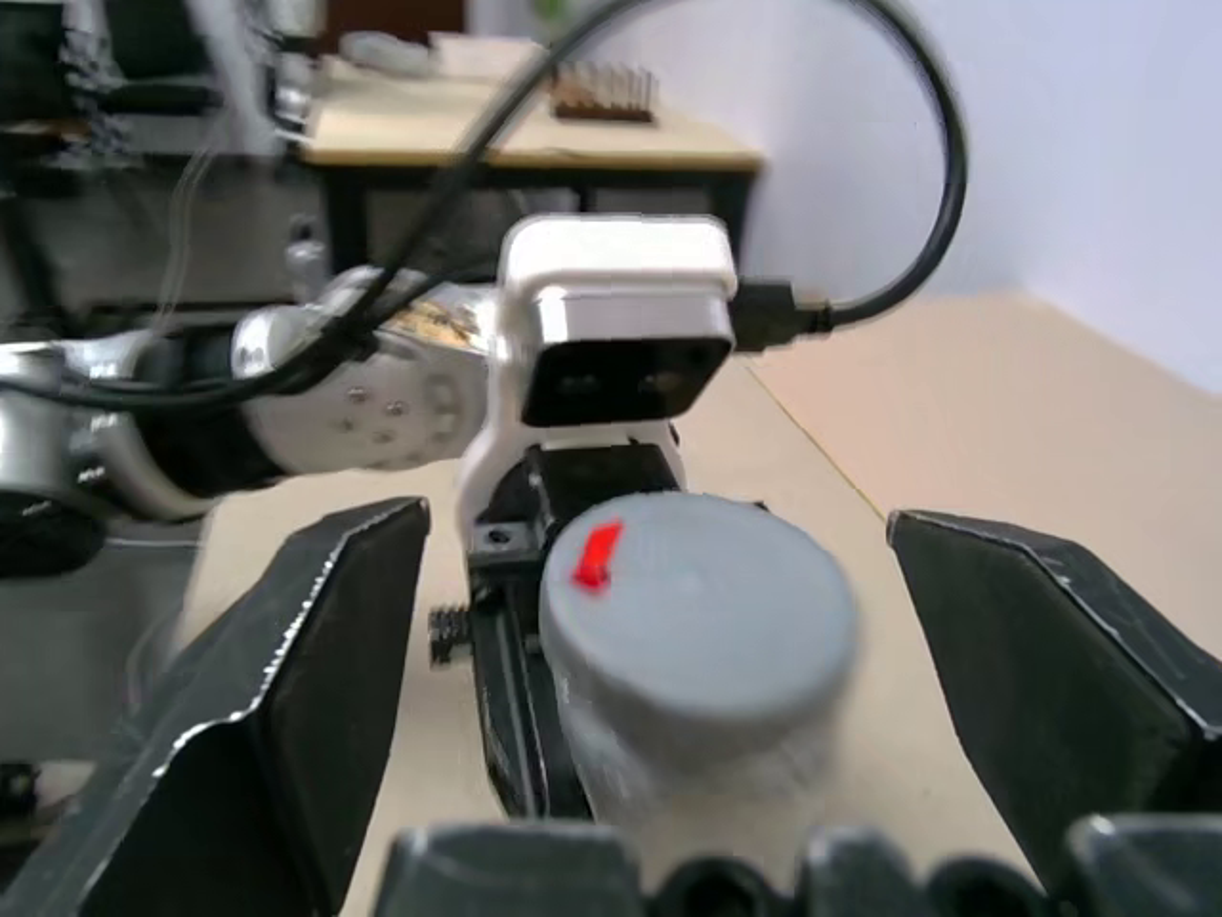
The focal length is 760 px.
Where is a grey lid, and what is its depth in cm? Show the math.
Position in the image: (718, 629)
Opposite edges: (541, 617), (854, 617)
Apparent size = 854 - 541 = 313 px
Physical size ≈ 4.4 cm
Depth = focal length * physical size / apparent size = 760 * 4.4 / 313 = 10.7 cm
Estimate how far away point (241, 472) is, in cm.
25.0
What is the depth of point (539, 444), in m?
0.18
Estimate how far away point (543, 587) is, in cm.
11.2
